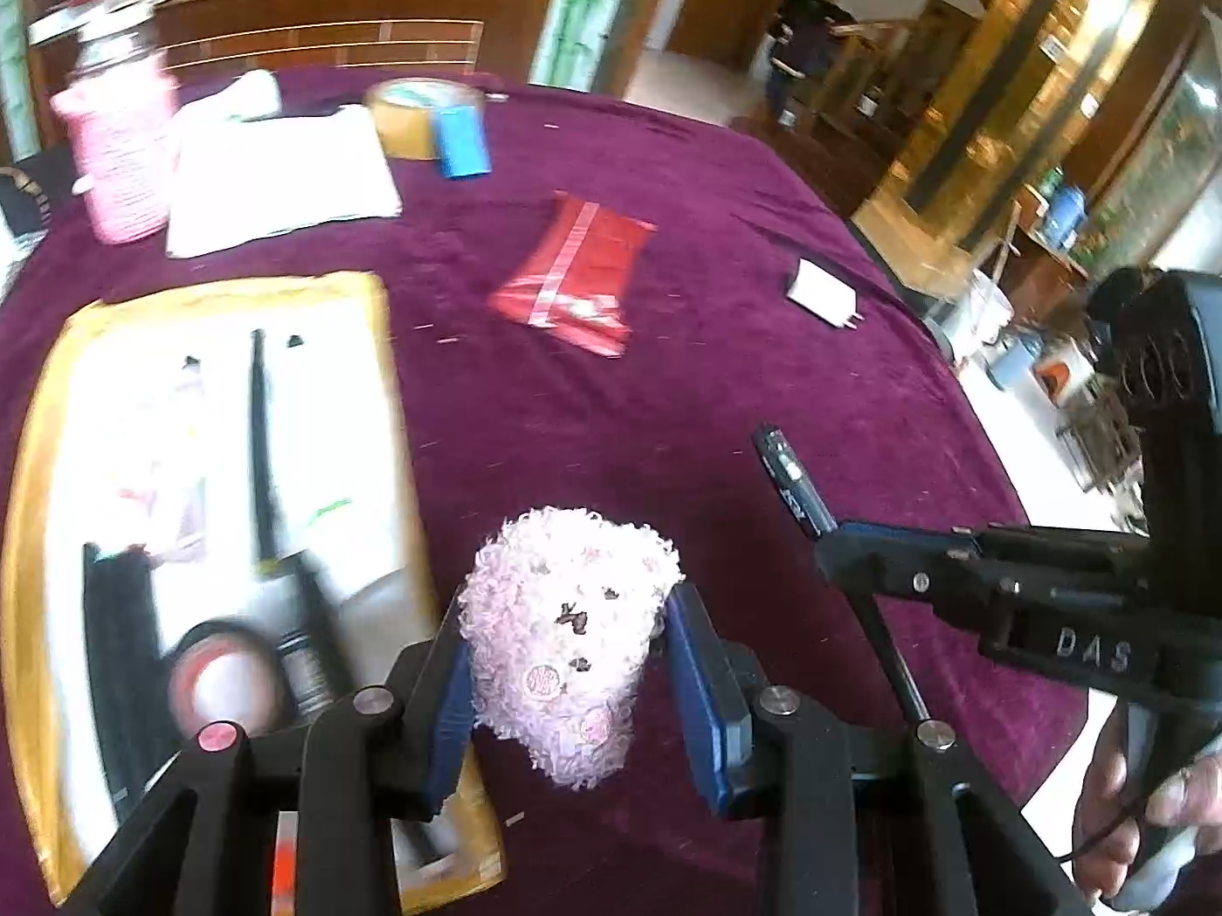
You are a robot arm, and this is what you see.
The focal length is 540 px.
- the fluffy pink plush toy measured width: 3.9 cm
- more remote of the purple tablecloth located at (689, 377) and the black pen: the purple tablecloth
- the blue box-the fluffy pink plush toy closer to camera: the fluffy pink plush toy
